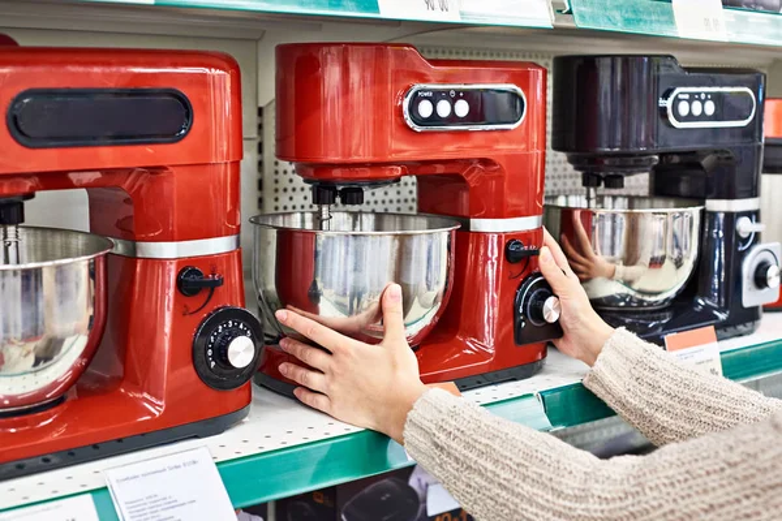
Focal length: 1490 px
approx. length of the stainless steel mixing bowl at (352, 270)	0.7 feet
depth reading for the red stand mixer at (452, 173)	5.6 feet
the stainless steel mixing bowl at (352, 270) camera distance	5.1 feet
